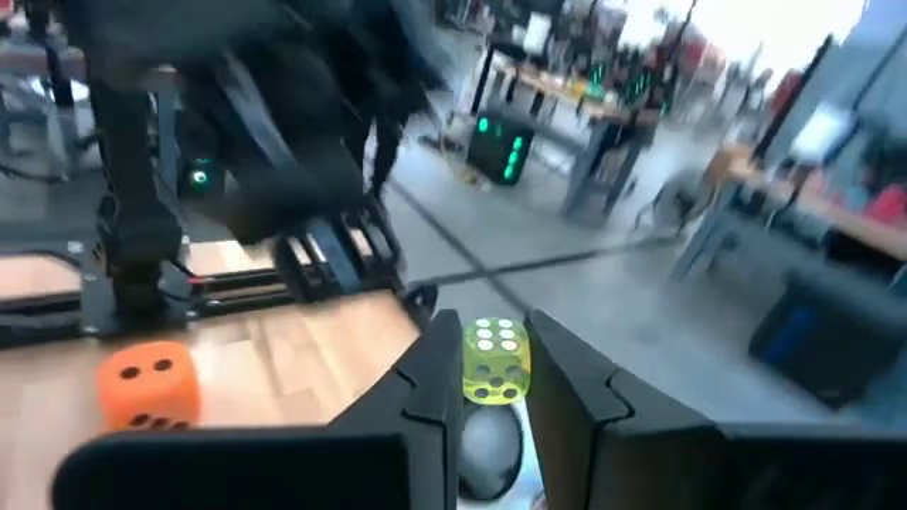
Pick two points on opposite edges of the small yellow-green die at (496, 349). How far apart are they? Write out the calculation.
Physical size ~ 1.8 cm
Endpoints: (496, 318), (496, 404)
Apparent size = 404 - 318 = 86 px
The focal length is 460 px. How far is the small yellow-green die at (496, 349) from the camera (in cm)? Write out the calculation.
Depth = focal length * physical size / apparent size = 460 * 1.8 / 86 = 9.6 cm
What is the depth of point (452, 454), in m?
0.073
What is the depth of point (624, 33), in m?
3.985
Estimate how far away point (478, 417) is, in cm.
44.3
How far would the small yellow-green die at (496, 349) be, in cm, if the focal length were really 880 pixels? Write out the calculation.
Depth = focal length * physical size / apparent size = 880 * 1.8 / 86 = 18.4 cm
